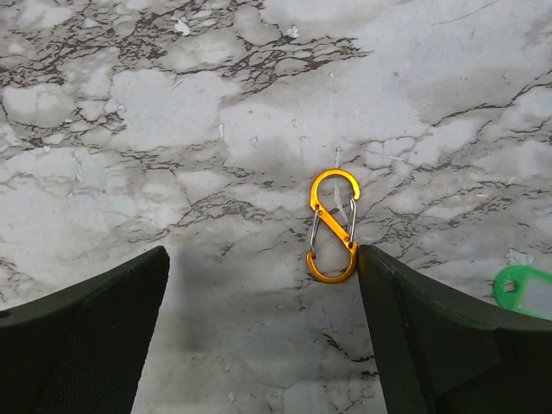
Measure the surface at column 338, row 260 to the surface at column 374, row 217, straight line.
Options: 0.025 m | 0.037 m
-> 0.025 m
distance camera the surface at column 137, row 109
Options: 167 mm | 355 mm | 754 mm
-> 167 mm
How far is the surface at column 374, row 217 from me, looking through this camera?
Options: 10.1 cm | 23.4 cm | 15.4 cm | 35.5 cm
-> 15.4 cm
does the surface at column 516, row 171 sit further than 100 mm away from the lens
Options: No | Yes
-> Yes
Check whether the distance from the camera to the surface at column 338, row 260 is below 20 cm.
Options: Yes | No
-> Yes
